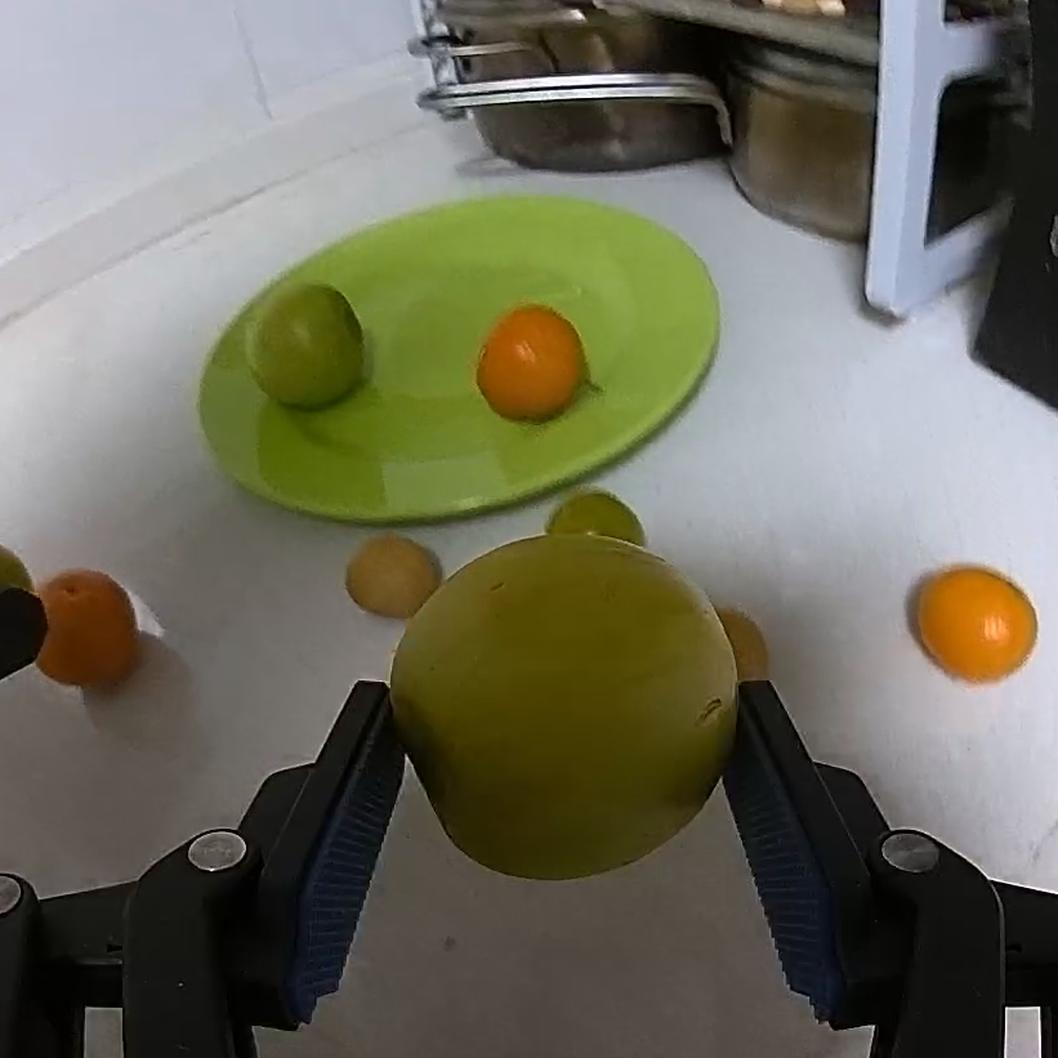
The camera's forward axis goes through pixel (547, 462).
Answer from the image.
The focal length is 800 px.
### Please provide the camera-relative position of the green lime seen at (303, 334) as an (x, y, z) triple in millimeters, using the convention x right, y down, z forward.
-99, -58, 292

